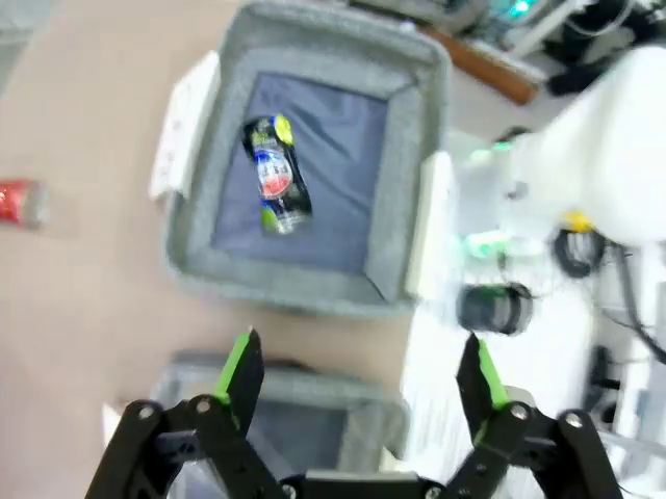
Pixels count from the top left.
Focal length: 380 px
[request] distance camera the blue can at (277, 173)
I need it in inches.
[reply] about 13.4 inches
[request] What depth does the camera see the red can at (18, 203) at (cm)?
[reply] about 28.6 centimeters
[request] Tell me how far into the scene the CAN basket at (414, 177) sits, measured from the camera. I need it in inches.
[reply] about 15.0 inches
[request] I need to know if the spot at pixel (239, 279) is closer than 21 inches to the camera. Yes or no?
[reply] yes
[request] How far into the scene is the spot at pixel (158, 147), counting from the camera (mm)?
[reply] about 367 millimeters
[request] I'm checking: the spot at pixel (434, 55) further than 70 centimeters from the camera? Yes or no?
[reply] no
